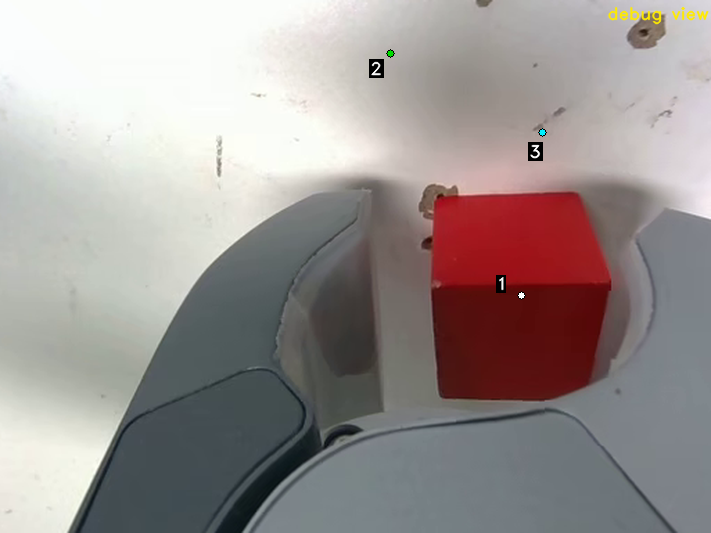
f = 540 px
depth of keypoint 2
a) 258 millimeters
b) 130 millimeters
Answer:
b) 130 millimeters
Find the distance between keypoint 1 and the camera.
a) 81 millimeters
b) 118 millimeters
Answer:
b) 118 millimeters
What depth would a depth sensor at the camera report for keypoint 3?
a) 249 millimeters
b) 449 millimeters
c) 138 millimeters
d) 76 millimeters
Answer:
c) 138 millimeters
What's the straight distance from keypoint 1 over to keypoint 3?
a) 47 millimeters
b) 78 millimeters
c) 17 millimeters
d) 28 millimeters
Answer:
a) 47 millimeters
